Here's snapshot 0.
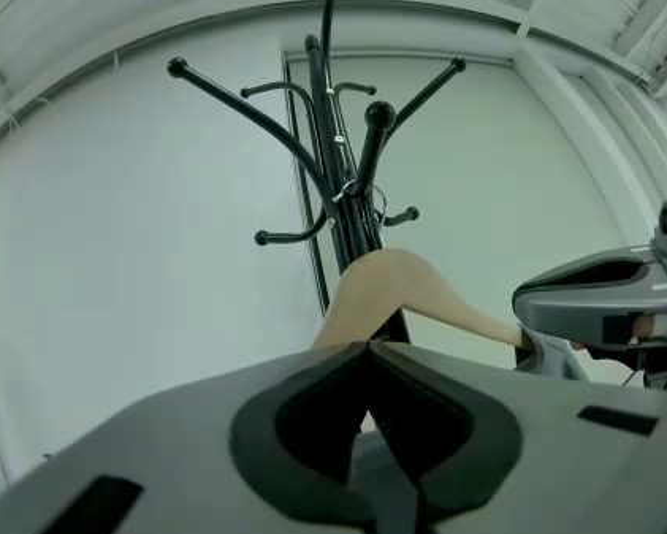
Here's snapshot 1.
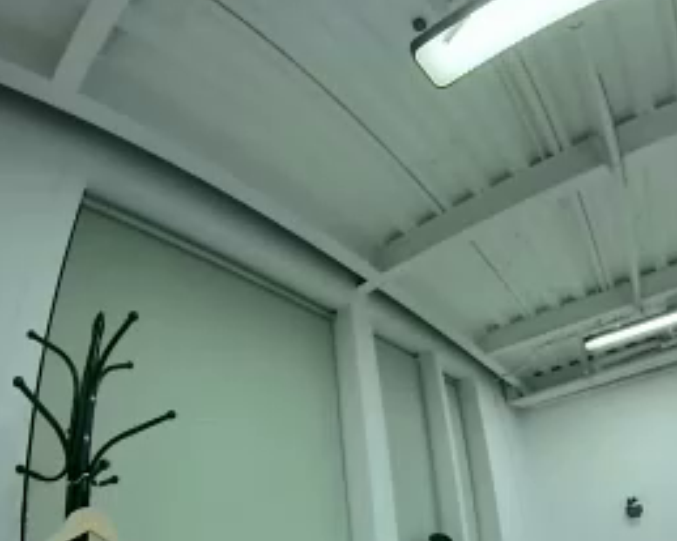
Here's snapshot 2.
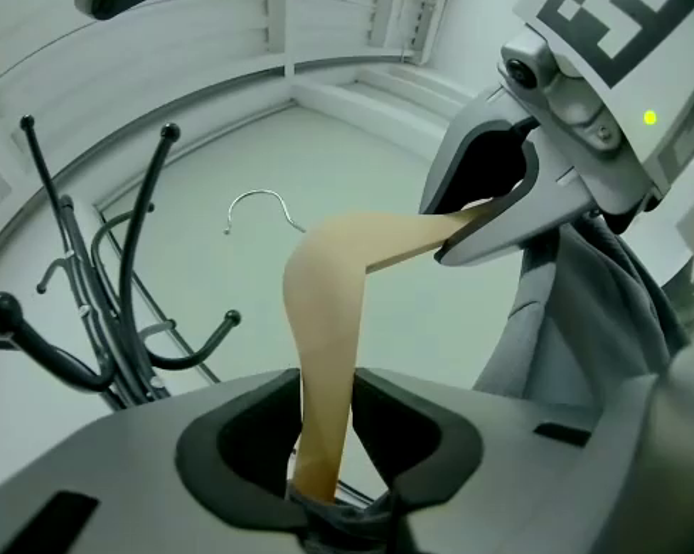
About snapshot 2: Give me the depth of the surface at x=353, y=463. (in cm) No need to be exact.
50 centimeters
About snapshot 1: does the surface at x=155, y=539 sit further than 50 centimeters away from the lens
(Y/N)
Y
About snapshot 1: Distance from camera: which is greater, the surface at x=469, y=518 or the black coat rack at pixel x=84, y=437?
the surface at x=469, y=518
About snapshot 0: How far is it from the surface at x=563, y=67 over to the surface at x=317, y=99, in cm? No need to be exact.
255 centimeters
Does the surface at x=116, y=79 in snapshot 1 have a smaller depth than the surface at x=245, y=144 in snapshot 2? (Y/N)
N
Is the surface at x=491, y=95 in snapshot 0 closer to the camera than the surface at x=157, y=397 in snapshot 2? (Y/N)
N
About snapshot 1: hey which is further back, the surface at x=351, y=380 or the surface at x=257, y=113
the surface at x=351, y=380
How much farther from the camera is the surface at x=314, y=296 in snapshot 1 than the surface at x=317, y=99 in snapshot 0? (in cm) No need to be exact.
221 centimeters
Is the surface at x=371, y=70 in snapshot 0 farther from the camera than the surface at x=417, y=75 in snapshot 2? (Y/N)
N
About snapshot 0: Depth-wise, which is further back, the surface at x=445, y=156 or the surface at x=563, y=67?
the surface at x=563, y=67
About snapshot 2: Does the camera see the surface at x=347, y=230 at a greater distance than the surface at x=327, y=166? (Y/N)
N
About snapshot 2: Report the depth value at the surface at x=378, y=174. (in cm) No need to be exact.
111 centimeters
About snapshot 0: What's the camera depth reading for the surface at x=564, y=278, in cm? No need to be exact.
13 centimeters
